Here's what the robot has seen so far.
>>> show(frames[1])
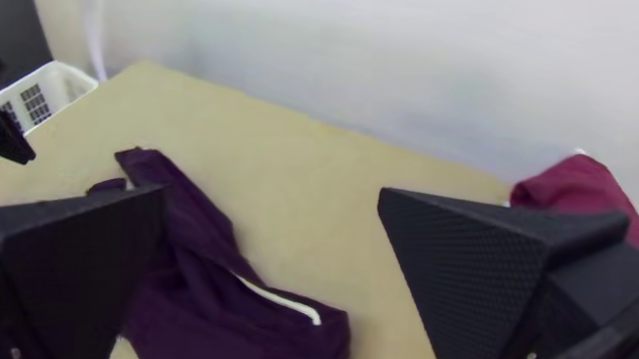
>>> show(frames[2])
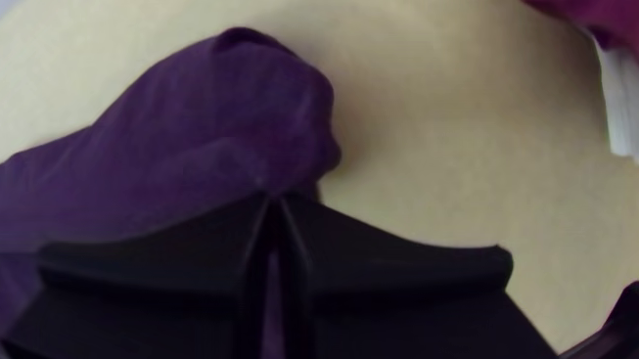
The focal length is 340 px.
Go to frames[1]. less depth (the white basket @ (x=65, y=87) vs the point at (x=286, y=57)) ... point at (x=286, y=57)
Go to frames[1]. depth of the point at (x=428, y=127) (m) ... 0.602
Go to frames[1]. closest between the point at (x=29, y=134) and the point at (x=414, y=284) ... point at (x=414, y=284)
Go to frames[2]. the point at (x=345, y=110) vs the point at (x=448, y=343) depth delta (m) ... 0.119
